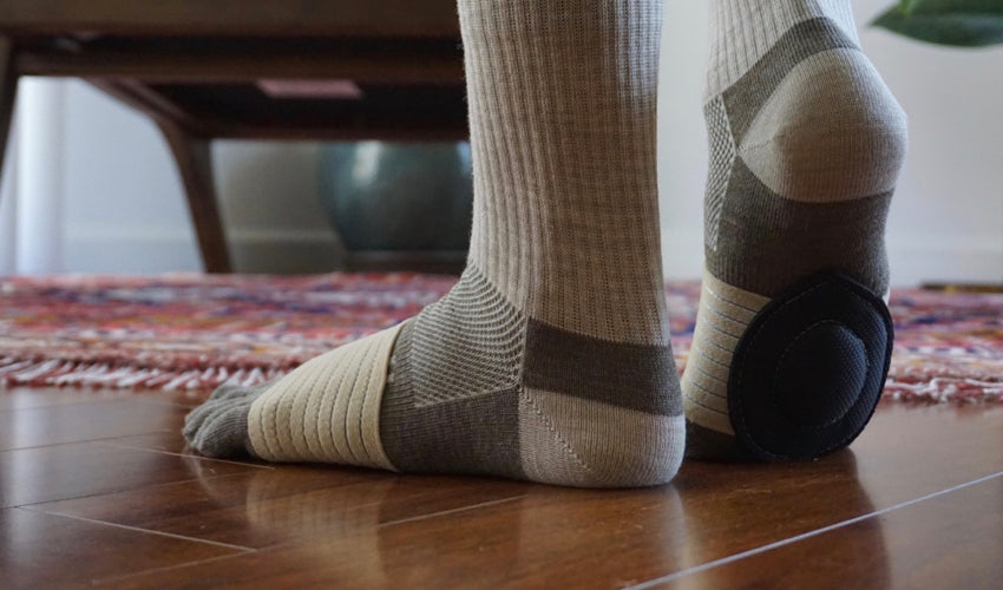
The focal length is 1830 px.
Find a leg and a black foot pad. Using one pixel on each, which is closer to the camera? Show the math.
Leg: at (200, 195), depth ≈ 241.1 cm
Black foot pad: at (811, 369), depth ≈ 79.5 cm
Depths: 79.5 < 241.1
Closer: black foot pad
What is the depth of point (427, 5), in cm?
169.9
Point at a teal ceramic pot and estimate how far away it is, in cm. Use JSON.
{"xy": [399, 195], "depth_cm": 257.8}
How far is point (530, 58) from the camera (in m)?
0.754
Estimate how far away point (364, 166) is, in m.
2.613
